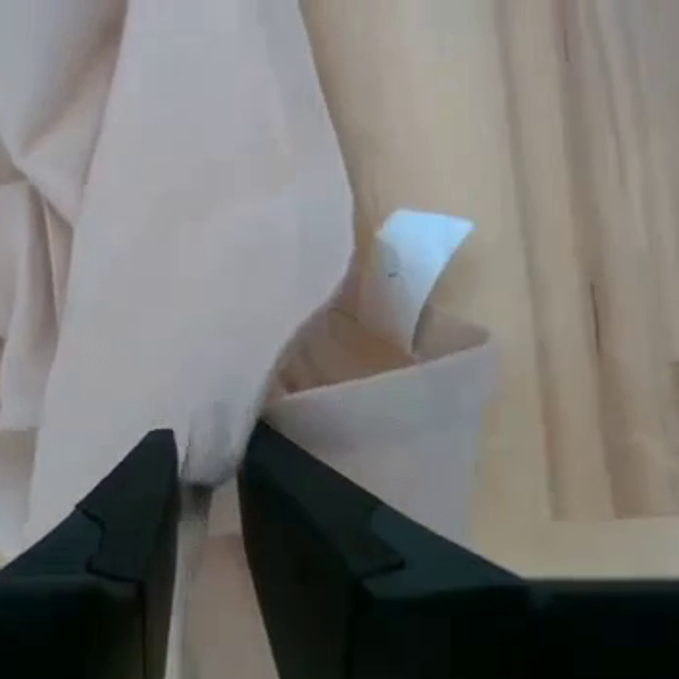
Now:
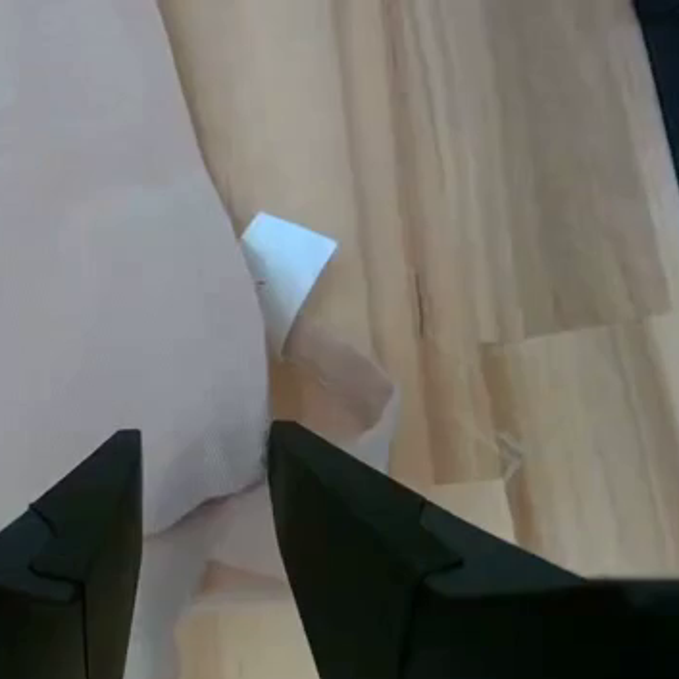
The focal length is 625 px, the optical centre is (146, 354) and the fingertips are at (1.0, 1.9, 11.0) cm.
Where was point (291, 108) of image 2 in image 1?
[445, 101]
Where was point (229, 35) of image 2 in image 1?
[378, 32]
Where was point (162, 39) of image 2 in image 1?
[302, 43]
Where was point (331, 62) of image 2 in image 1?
[492, 54]
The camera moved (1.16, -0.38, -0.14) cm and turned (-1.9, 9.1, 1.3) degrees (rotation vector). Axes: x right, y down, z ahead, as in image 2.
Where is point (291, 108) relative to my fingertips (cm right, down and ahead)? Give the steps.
In image 1: (445, 101)
Lens distortion: small
Corrected for the turn = (445, 101) rotated by (1.9, -9.1, -1.3) degrees = (328, 87)
Shift in x = 328 − 291 = 37 px
Pixels from centre = 328 − 146 = 182 px
Depth = (focal length × move right − pixels from centre × move ahead) ÷ shift = (625 × 1.16 − 182 × (-0.14)) ÷ 37 = (725 − (-25.48)) ÷ 37 = 750.48 ÷ 37 = 20.3 cm
Right of the camera = (x − centre x) × depth ÷ focal length = (291 − 146) × 20.3 ÷ 625 = 4.7 cm
Down from the camera = (y − centre y) × depth ÷ focal length = (108 − 354) × 20.3 ÷ 625 = -8.0 cm
Offset = (right, down, depth) − fingertips = (4.7, -8.0, 20.3) − (1.0, 1.9, 11.0) = (3.7, -9.9, 9.3) cm
Would the fingertips close on that exact spot? no
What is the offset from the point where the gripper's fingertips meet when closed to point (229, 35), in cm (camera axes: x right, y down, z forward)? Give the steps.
In image 1: (378, 32)
Lens distortion: small
Corrected for the turn = (378, 32) rotated by (1.9, -9.1, -1.3) degrees = (266, 16)
Shift in x = 266 − 229 = 37 px
Pixels from centre = 266 − 146 = 120 px
Depth = (focal length × move right − pixels from centre × move ahead) ÷ shift = (625 × 1.16 − 120 × (-0.14)) ÷ 37 = (725 − (-16.8)) ÷ 37 = 741.8 ÷ 37 = 20.0 cm
Right of the camera = (x − centre x) × depth ÷ focal length = (229 − 146) × 20.0 ÷ 625 = 2.7 cm
Down from the camera = (y − centre y) × depth ÷ focal length = (35 − 354) × 20.0 ÷ 625 = -10.2 cm
Offset = (right, down, depth) − fingertips = (2.7, -10.2, 20.0) − (1.0, 1.9, 11.0) = (1.7, -12.1, 9.0) cm
Would the fingertips close on that exact spot? no
